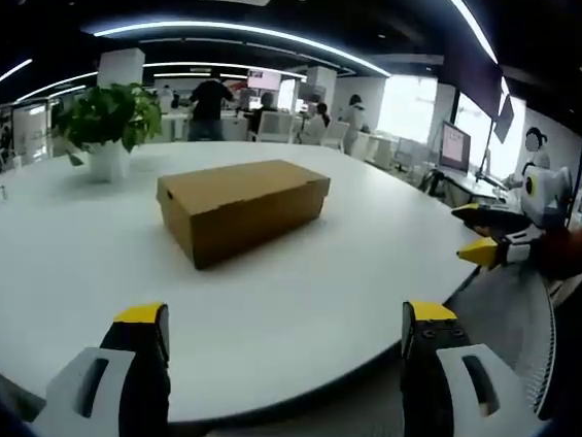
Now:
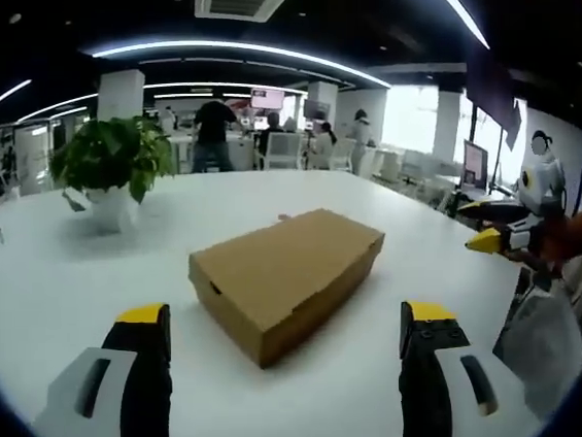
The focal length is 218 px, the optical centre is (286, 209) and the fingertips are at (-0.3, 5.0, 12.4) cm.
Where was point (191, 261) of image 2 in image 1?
[158, 182]
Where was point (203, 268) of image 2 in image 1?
[166, 184]
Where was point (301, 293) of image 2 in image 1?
[232, 199]
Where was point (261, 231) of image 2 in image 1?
[221, 167]
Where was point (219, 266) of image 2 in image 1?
[179, 183]
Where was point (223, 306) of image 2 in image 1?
[173, 210]
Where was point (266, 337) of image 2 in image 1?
[195, 225]
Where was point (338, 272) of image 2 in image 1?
[266, 192]
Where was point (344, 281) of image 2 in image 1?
[278, 207]
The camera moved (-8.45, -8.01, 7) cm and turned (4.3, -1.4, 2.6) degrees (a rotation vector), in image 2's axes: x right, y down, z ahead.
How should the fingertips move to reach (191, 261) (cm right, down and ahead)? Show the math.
In image 1: (158, 182)
Lens distortion: too large to triangulate
Estimated depth ≈ 26.8 cm
Right of the camera ≈ -12.9 cm
Down from the camera ≈ 7.0 cm
From the fingertips = (right, down, depth) - fingertips = (-12.9, 7.0, 26.8) - (-0.3, 5.0, 12.4) = (-12.6, 2.0, 14.4) cm
Between the fingers? no
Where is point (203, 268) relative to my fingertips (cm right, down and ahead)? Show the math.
In image 1: (166, 184)
Lens distortion: too large to triangulate
Estimated depth ≈ 24.7 cm
Right of the camera ≈ -10.2 cm
Down from the camera ≈ 7.3 cm
From the fingertips = (right, down, depth) - fingertips = (-10.2, 7.3, 24.7) - (-0.3, 5.0, 12.4) = (-9.9, 2.3, 12.3) cm
Between the fingers? no
